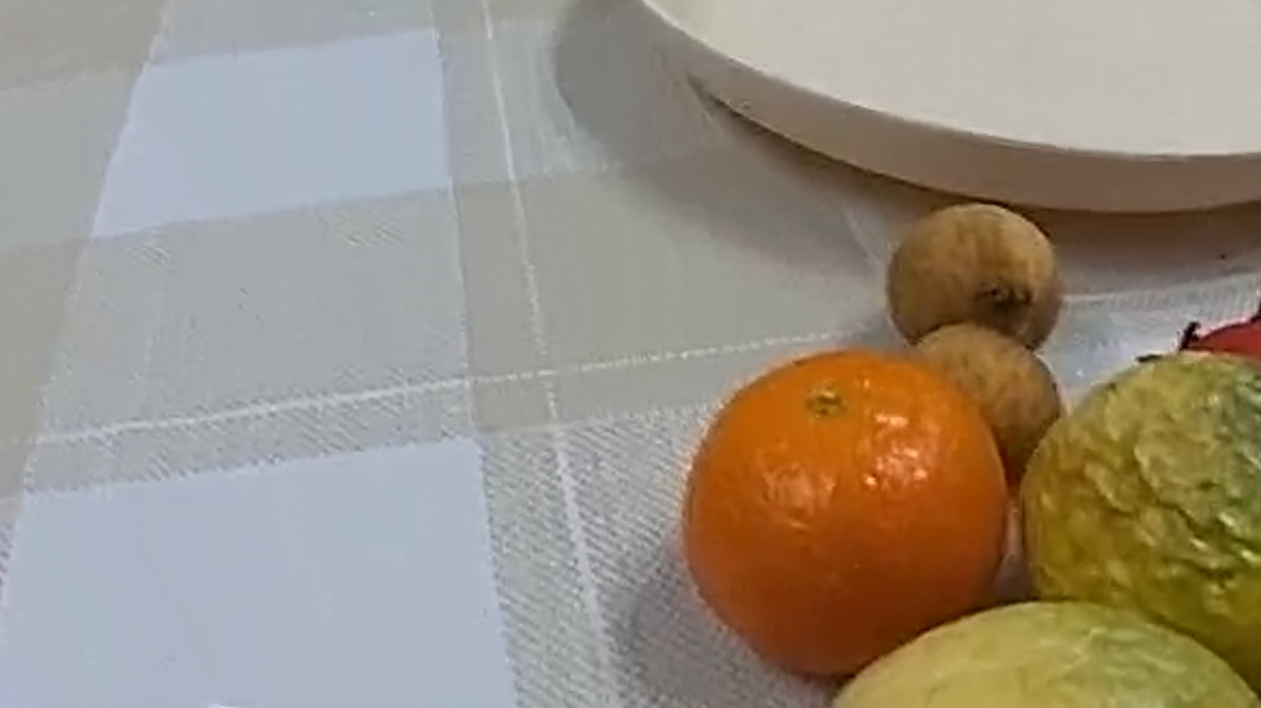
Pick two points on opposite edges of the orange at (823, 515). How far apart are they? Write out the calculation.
Physical size ≈ 4.6 cm
Edges: (696, 583), (989, 428)
Size in pixels = √((989 − 696)² + (583 − 428)²) = 331 px
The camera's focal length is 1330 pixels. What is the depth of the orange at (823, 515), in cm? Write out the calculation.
Distance = focal length × physical size / size in pixels = 1330 × 4.6 / 331 = 18.5 cm
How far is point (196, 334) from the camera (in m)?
0.247
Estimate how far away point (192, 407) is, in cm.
23.1
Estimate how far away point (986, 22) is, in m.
0.363
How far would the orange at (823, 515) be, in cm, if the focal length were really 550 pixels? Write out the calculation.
Distance = focal length × physical size / size in pixels = 550 × 4.6 / 331 = 7.6 cm
